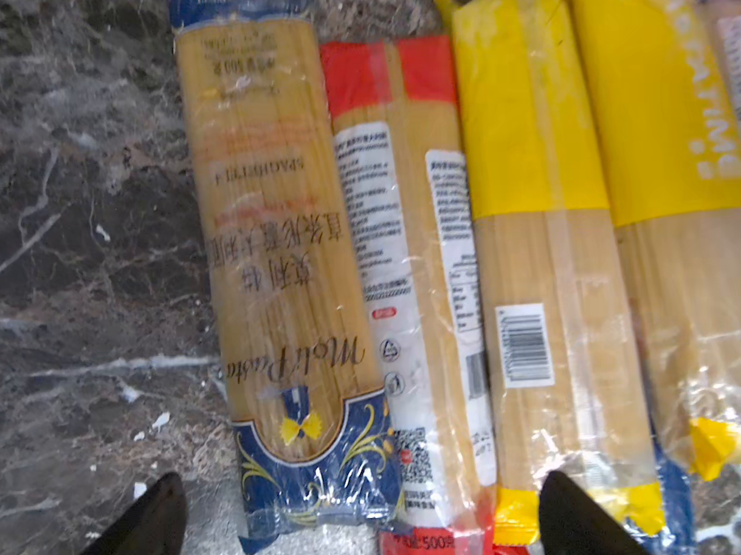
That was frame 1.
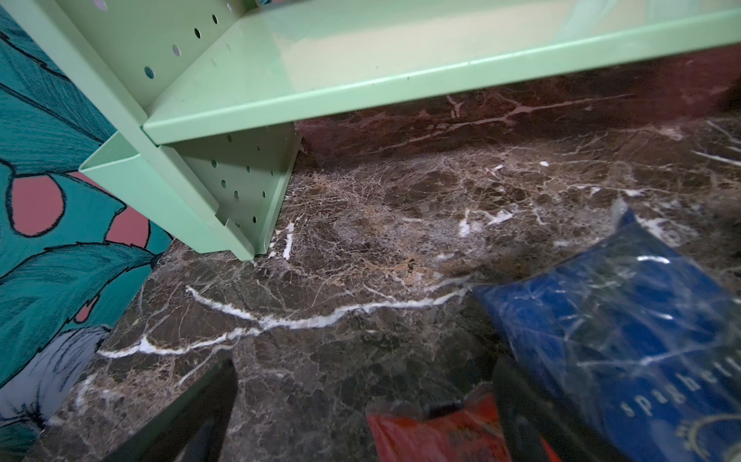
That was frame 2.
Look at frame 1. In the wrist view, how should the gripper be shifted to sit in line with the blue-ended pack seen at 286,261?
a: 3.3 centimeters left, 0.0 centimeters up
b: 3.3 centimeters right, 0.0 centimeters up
a: 3.3 centimeters left, 0.0 centimeters up
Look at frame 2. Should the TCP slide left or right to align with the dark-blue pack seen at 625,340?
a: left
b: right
b: right
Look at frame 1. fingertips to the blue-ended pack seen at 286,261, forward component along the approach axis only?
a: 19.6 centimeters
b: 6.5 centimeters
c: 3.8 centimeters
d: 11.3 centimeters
d: 11.3 centimeters
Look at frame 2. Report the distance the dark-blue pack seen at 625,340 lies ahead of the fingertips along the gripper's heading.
0.6 centimeters
